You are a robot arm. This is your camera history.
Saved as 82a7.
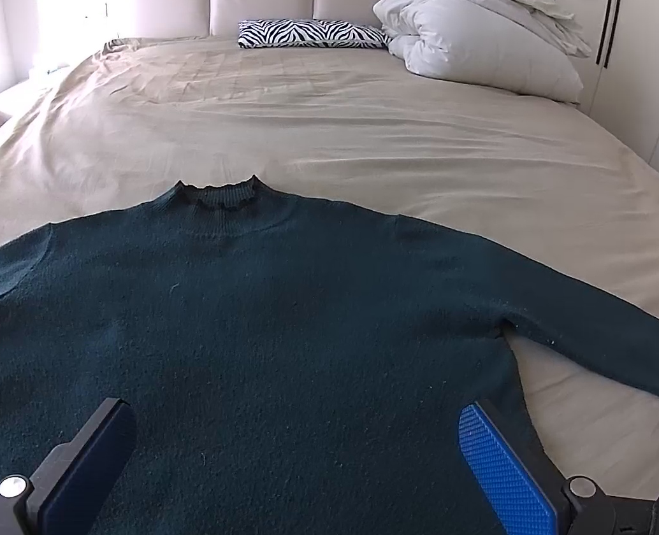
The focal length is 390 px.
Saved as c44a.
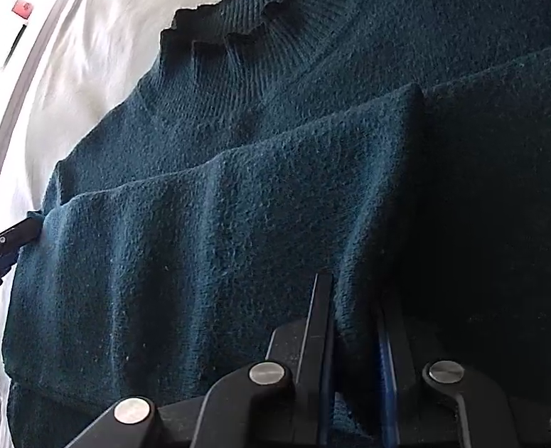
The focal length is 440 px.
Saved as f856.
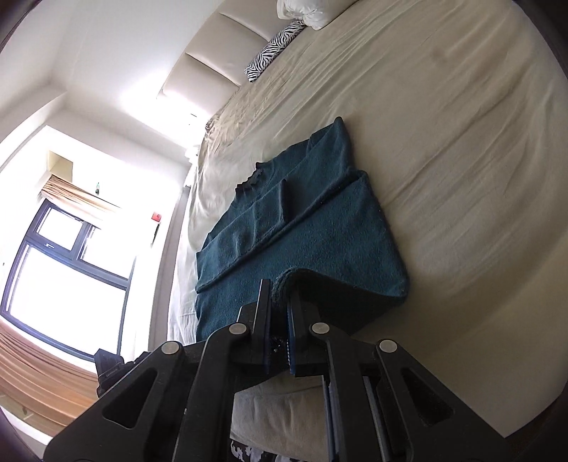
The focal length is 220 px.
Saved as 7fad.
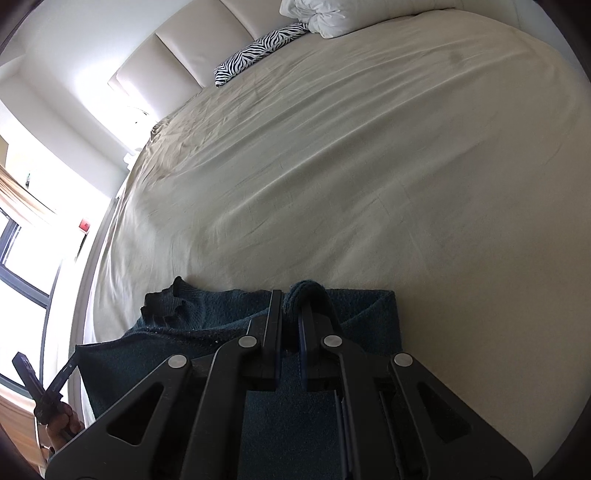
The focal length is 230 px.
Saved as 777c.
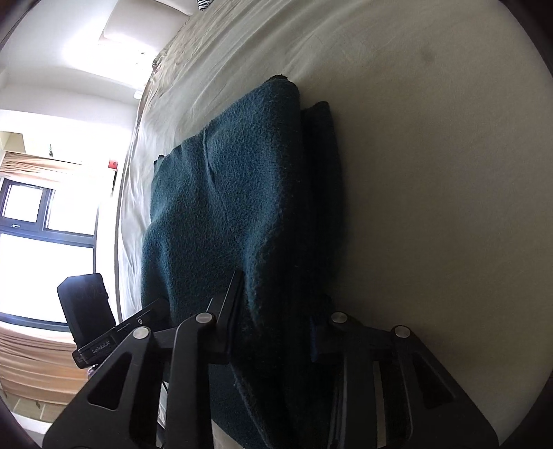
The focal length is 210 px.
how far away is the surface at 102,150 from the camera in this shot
about 1722 mm
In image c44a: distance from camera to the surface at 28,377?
about 258 mm
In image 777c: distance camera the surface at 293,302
about 90 mm
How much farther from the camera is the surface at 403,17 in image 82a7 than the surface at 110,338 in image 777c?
975 mm
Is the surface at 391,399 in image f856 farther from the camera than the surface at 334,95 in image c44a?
no
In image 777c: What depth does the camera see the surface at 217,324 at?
about 77 mm
